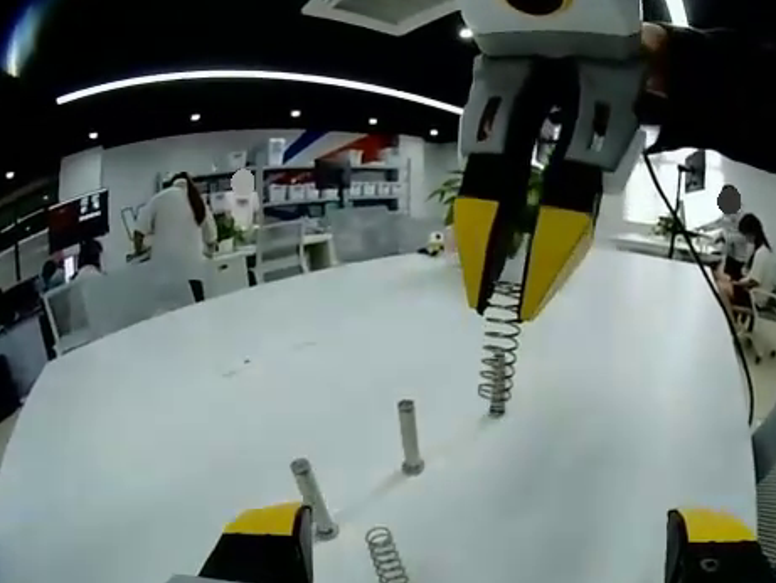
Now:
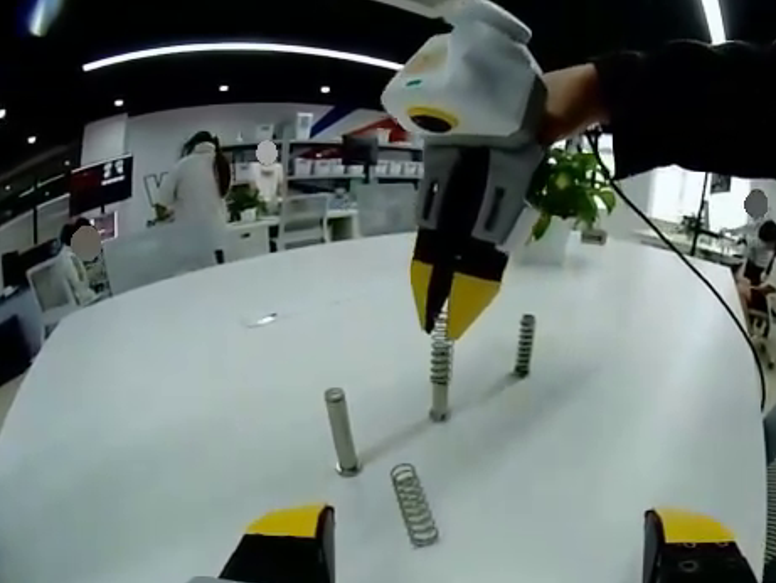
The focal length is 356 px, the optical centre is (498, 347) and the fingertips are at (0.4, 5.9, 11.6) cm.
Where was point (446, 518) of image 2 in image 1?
[424, 578]
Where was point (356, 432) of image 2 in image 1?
[326, 497]
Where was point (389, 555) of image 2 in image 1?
out of view
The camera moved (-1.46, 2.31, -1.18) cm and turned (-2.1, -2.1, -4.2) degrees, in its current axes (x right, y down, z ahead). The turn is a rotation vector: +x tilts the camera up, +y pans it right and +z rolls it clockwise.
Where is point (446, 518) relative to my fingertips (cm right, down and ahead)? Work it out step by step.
Match in image 1: (424, 578)
Lens distortion: too large to triangulate
Depth by eye ≈ 18.1 cm
Right of the camera ≈ -2.9 cm
Down from the camera ≈ 9.5 cm
Offset = (right, down, depth) − fingertips = (-2.9, 9.5, 18.1) − (0.4, 5.9, 11.6) = (-3.3, 3.6, 6.5) cm
Between the fingers? no
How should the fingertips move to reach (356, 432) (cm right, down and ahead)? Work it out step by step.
Match in image 1: (326, 497)
Lens distortion: too large to triangulate
Depth by eye ≈ 24.0 cm
Right of the camera ≈ -10.3 cm
Down from the camera ≈ 6.2 cm
Offset = (right, down, depth) − fingertips = (-10.3, 6.2, 24.0) − (0.4, 5.9, 11.6) = (-10.7, 0.3, 12.4) cm
Between the fingers? no
